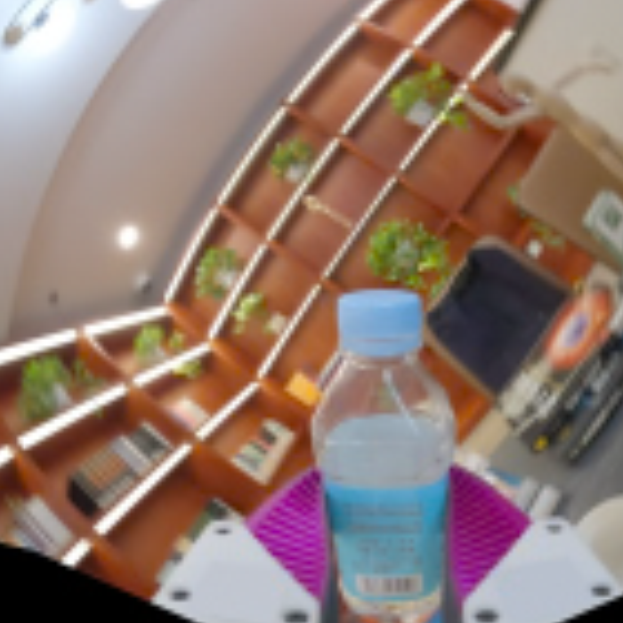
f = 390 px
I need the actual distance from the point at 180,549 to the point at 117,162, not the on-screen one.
about 1.79 m
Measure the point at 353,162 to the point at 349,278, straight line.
about 0.75 m
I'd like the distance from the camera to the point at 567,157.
about 0.88 m
